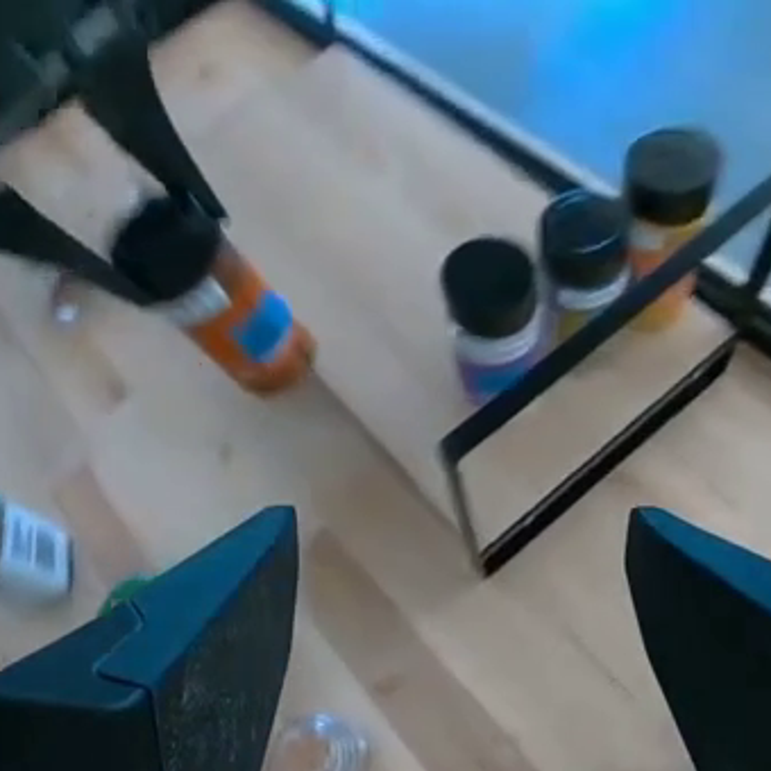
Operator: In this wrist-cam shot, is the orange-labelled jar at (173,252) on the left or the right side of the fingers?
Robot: Horizontally, the orange-labelled jar at (173,252) is offset from the gripper to the left.
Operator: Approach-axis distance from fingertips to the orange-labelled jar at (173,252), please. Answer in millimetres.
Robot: Depth-wise, along the approach, the orange-labelled jar at (173,252) lies in front of the fingers by 201mm.
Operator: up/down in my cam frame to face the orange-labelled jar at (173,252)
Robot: For the fingers to point right at the orange-labelled jar at (173,252), the wrist-cam view says move up.
